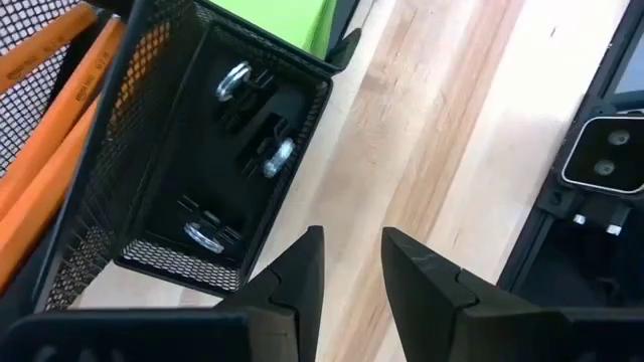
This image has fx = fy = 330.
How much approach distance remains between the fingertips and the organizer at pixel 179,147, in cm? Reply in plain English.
Roughly 6.0 cm ahead of the tips.
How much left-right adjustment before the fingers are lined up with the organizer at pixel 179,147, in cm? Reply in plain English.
Maybe 8.2 cm left.
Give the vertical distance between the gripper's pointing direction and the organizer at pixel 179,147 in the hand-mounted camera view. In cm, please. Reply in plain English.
A correction of 1.8 cm up.
